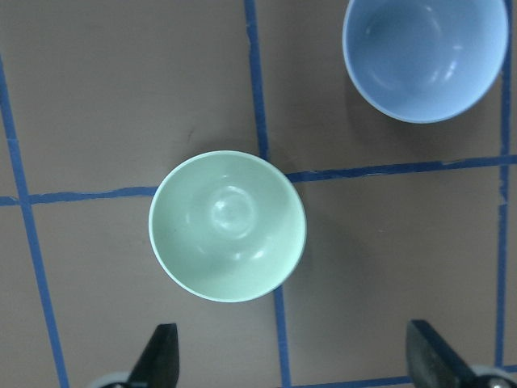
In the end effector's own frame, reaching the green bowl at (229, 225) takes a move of 5 cm left, 0 cm up and 21 cm forward.
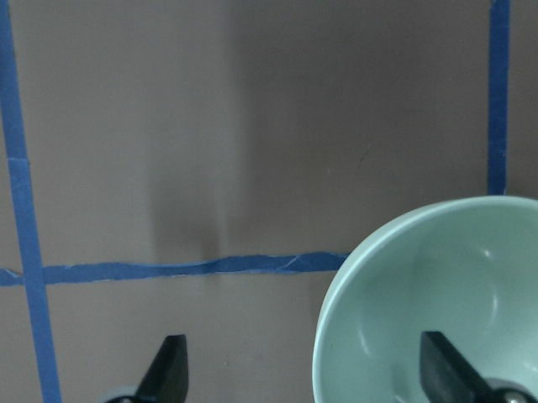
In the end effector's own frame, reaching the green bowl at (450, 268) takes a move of 8 cm right, 2 cm up and 4 cm forward.
